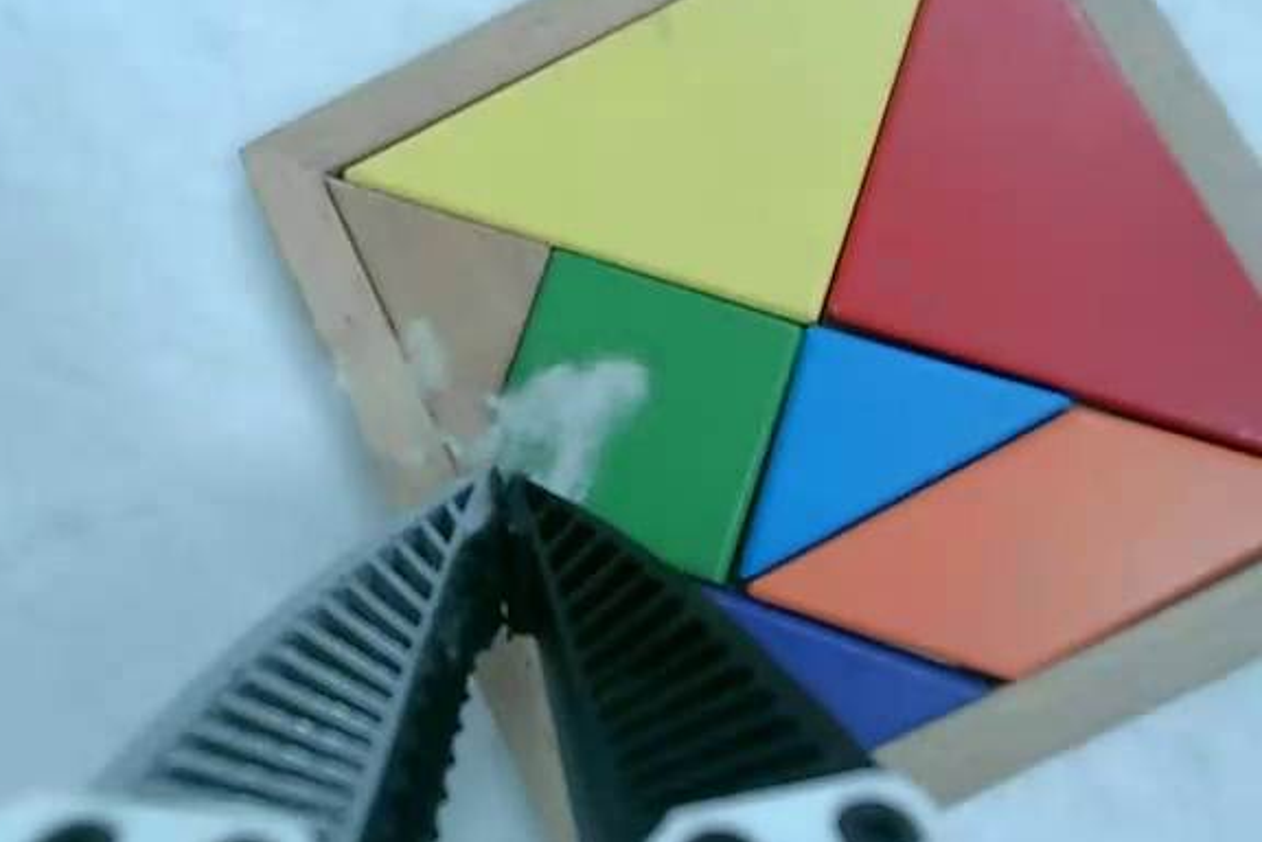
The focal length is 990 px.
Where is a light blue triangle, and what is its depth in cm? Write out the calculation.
Pixel: (879, 439)
Endpoints: (820, 329), (906, 491)
Apparent size = √((906 - 820)² + (491 - 329)²) = 183 px
True size ≈ 2.3 cm
Depth = focal length · true size / apparent size = 990 · 2.3 / 183 = 12.4 cm
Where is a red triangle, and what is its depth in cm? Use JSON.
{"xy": [1043, 176], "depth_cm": 13.1}
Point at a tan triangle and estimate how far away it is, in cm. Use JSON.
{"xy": [441, 288], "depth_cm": 13.8}
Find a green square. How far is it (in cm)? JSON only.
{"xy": [660, 406], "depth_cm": 13.1}
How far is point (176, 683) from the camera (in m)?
0.141
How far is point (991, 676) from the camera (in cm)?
12.3
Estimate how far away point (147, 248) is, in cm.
15.0
